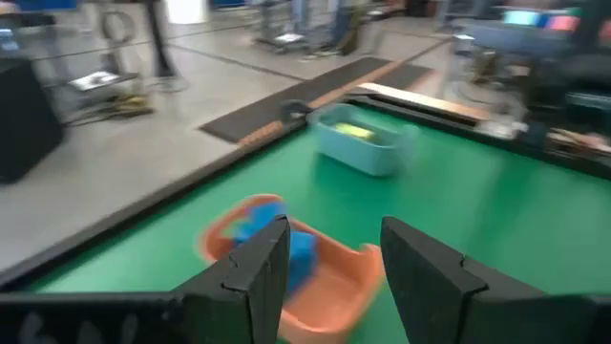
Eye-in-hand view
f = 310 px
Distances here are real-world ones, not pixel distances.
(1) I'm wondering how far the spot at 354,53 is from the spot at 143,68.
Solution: It comes to 2.69 m.
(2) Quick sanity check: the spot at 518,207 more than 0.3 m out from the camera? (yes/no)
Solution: Yes
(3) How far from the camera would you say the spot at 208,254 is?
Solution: I'd say 0.28 m.
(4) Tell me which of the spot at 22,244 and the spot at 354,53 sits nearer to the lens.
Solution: The spot at 22,244 is nearer the lens.
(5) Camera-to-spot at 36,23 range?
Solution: Somewhere near 2.84 m.
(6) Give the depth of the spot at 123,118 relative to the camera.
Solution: The depth is 2.58 m.
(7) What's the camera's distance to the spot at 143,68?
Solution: Around 3.57 m.
